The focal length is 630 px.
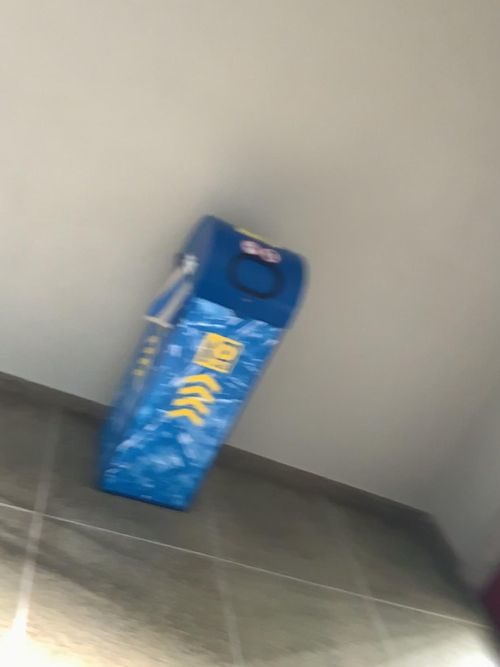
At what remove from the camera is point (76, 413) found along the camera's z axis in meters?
2.71

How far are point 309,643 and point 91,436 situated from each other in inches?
45.5

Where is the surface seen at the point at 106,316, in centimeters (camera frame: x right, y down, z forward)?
(-60, -7, 262)

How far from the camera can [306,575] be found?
2482mm

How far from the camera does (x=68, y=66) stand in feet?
7.24

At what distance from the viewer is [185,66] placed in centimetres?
228

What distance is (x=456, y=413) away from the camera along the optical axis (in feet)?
10.4

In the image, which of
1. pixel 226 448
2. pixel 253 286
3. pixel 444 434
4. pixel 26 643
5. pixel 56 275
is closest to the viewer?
pixel 26 643

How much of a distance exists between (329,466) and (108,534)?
131 centimetres

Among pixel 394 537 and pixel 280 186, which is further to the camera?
pixel 394 537

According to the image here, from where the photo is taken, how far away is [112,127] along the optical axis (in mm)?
2319

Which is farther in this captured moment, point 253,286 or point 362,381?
point 362,381

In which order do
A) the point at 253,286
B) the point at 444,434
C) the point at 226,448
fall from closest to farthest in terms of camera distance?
the point at 253,286 → the point at 226,448 → the point at 444,434

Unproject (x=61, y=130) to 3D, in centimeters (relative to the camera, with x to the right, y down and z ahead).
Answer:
(-69, -74, 229)

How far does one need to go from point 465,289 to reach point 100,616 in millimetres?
2019

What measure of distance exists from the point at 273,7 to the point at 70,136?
88cm

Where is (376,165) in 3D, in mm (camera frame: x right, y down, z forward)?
(518, -683, 2560)

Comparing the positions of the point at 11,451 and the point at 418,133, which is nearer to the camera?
the point at 11,451

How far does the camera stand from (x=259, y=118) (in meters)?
2.40

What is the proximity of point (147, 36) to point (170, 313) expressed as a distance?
3.24 feet

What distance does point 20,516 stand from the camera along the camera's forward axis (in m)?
2.05

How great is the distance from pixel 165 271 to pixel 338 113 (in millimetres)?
935

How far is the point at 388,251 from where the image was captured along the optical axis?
273 centimetres
